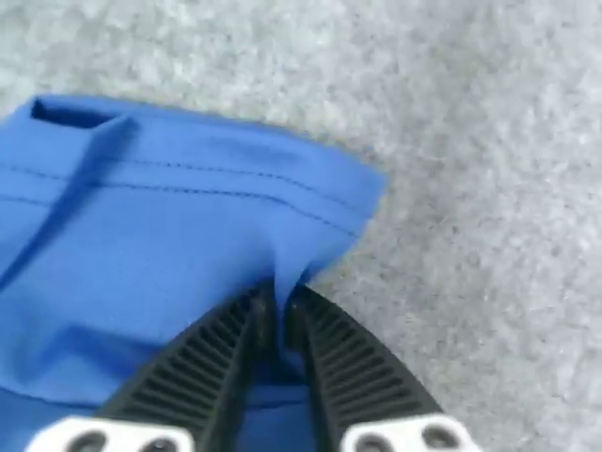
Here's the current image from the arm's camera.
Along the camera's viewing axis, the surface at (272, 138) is 11 cm out.
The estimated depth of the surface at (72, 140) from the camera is 10 cm.
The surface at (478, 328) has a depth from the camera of 13 cm.
